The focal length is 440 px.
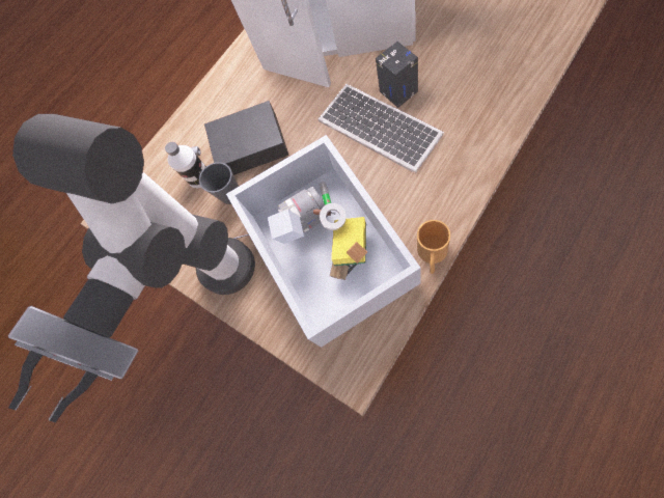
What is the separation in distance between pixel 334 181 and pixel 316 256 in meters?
0.201

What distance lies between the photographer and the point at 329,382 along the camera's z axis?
94.3 cm

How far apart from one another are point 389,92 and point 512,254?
0.877 metres

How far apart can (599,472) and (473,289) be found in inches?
28.03

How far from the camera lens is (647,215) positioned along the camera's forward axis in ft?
5.285

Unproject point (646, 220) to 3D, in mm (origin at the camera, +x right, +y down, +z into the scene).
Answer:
(1207, -110, 1605)

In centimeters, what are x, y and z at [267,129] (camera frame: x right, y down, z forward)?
(-16.0, -30.0, 112.5)

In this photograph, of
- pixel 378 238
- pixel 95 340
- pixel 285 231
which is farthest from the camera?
pixel 378 238

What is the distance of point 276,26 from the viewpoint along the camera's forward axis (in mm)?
1068

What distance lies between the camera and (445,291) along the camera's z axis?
1.663 meters

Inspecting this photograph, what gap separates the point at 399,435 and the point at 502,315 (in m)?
0.566

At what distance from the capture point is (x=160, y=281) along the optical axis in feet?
2.409

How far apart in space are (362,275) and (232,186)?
376 mm

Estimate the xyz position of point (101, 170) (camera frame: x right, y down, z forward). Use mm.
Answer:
(-292, -100, 589)

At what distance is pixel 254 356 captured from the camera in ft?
5.644

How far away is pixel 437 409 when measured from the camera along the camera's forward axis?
5.021 feet

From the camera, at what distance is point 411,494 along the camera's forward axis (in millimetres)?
1459

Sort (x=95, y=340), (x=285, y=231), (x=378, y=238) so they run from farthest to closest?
(x=378, y=238) > (x=285, y=231) > (x=95, y=340)

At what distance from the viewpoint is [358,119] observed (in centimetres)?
113.3

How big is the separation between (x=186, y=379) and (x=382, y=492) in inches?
32.83

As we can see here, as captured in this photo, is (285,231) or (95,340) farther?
(285,231)
